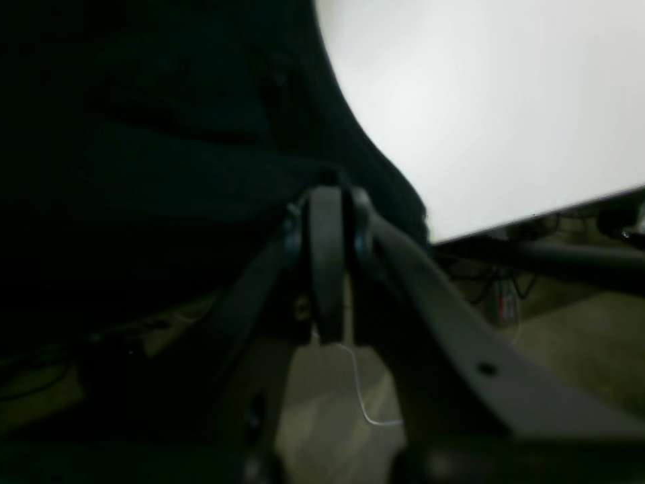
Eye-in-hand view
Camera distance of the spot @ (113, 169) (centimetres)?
13.8 cm

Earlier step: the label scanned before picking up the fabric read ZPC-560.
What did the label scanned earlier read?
ZPC-560

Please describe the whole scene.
A dark piece of fabric lies over part of a pale flat surface, with the dark jaws of a gripper reaching in from the bottom of the view. Past the edge of the surface, the floor is dim, with some thin cables on it.

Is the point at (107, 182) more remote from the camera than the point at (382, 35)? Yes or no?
no

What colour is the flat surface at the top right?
White or pale grey

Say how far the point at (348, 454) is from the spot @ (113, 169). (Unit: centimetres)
112.1 cm

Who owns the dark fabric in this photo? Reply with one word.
Unknown

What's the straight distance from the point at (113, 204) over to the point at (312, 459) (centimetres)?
107.9 cm

